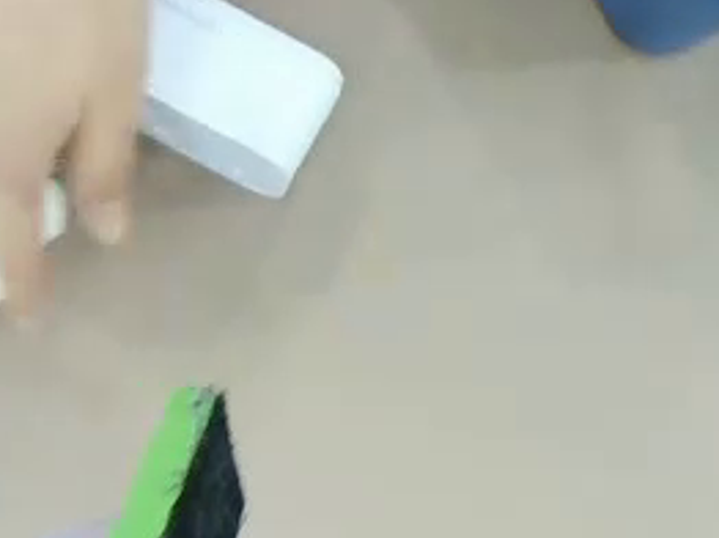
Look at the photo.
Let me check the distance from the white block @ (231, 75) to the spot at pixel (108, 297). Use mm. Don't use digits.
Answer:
One hundred sixteen millimetres
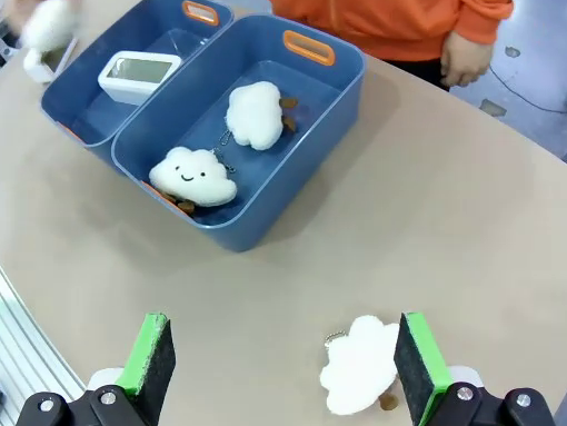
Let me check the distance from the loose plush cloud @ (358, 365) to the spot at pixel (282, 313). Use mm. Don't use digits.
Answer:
One hundred six millimetres
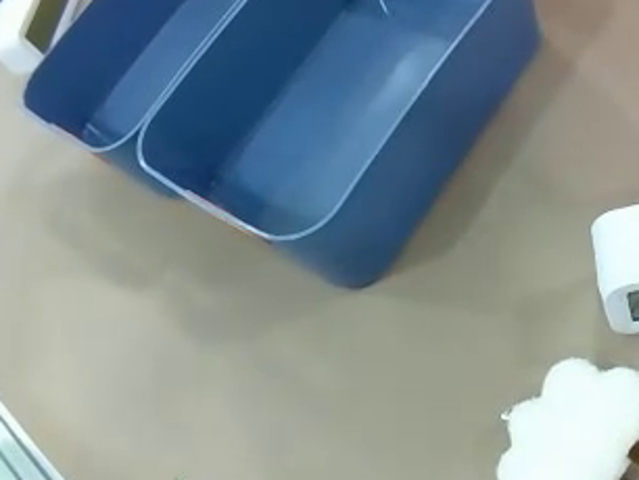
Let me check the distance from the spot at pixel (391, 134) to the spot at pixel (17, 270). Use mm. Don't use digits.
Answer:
Four hundred forty millimetres
